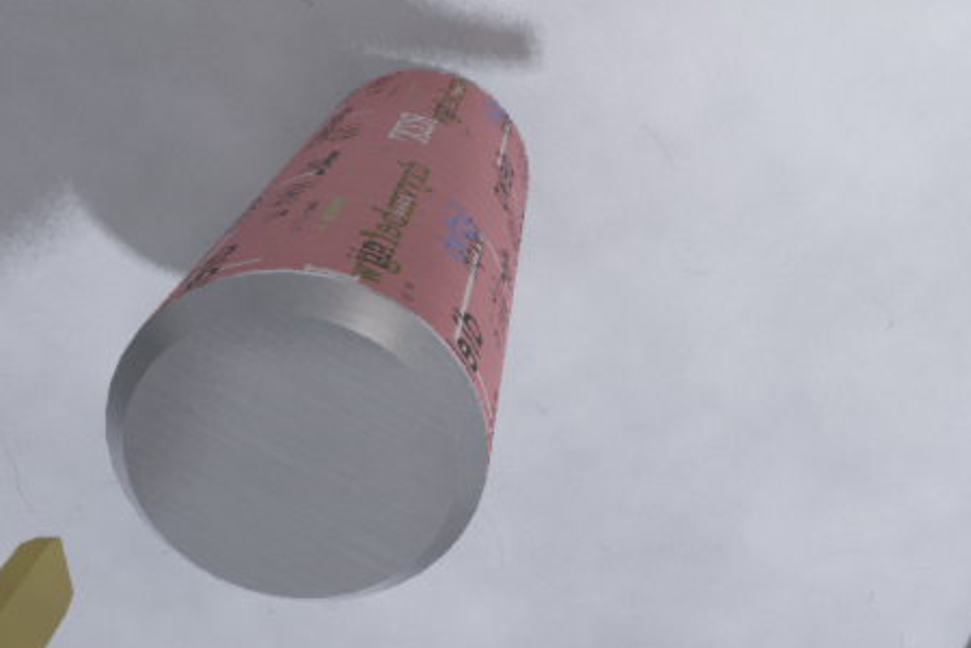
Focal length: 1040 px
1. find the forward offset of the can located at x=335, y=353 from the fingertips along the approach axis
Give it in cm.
4.6
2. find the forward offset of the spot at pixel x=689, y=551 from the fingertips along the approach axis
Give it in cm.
17.5
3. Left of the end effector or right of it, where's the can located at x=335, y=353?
left
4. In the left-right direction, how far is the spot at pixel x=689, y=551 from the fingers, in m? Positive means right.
0.035
